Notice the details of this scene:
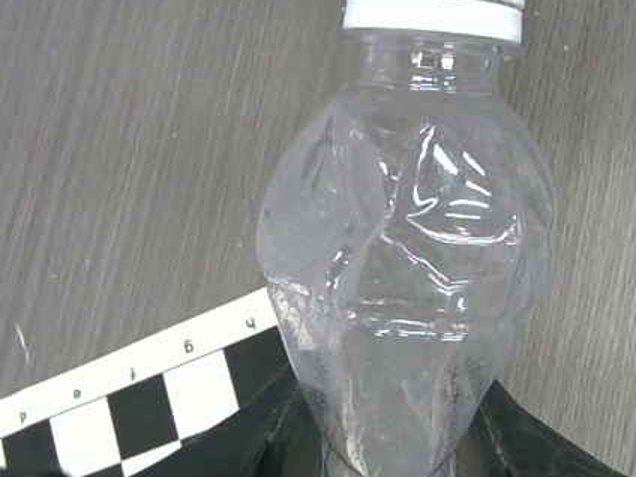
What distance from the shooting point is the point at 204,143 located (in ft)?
1.218

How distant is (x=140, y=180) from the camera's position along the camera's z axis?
0.382m

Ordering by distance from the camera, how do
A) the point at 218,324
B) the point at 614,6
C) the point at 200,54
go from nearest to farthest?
the point at 614,6 → the point at 218,324 → the point at 200,54

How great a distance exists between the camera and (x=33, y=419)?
0.375 metres

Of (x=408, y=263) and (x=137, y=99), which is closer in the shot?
(x=408, y=263)

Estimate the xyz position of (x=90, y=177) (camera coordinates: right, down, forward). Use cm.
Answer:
(-13.0, -3.4, 39.6)

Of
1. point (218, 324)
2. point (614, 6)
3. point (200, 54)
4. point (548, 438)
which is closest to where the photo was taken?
point (548, 438)

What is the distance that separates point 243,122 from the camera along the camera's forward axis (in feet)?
1.196

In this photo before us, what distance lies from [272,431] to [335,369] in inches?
0.53

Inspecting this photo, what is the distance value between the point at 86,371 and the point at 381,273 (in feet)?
1.017

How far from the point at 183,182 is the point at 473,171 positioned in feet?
0.948

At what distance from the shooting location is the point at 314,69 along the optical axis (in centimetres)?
35.5

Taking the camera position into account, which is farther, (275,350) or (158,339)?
(158,339)

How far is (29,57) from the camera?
435 mm

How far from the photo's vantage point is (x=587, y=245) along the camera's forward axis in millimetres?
282

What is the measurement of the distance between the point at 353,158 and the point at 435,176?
0.013 meters

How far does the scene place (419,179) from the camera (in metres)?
0.100

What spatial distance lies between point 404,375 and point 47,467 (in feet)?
1.079

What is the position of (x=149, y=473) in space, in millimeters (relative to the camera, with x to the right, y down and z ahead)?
(-21, 29, 82)

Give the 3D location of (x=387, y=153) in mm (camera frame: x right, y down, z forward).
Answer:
(11, -13, 101)

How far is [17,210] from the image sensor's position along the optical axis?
412 mm

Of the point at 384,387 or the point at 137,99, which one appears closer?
the point at 384,387
